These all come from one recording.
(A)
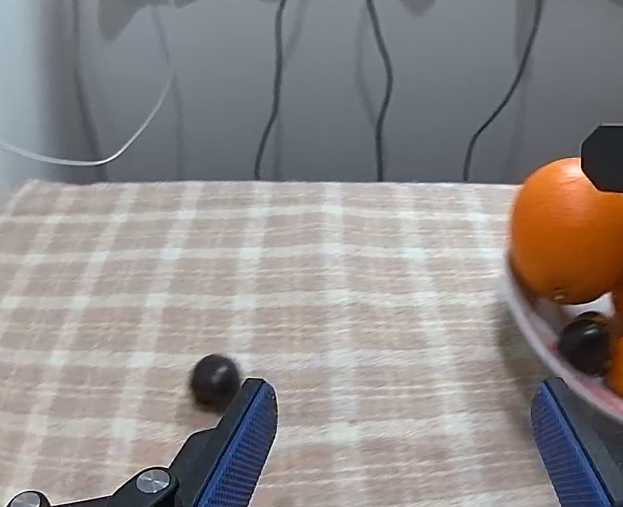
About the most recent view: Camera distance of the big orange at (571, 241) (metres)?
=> 0.181m
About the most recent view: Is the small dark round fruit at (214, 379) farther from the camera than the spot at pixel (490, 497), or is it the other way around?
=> the small dark round fruit at (214, 379)
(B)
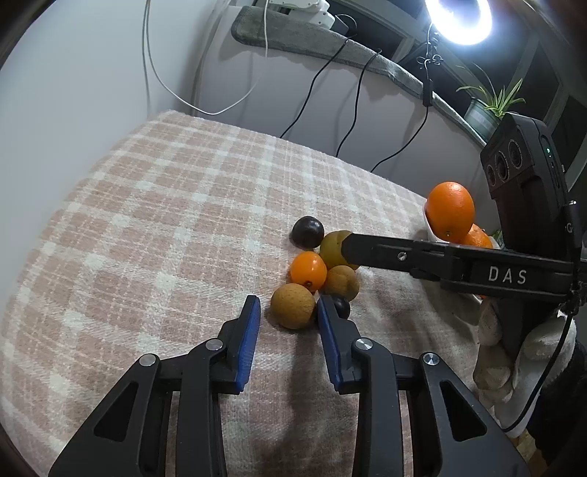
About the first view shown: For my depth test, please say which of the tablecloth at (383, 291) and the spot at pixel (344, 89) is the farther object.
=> the spot at pixel (344, 89)
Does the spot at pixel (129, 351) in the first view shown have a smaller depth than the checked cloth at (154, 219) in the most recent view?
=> no
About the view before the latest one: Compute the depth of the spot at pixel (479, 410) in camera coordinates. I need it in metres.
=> 0.194m
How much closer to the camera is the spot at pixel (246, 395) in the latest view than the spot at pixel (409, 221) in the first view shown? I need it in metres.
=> 0.209m
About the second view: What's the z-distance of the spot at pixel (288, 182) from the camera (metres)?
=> 0.223m
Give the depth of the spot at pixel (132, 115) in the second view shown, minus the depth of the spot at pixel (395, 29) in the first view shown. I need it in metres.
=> -0.246m
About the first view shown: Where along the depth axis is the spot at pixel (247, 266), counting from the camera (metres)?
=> 0.268m
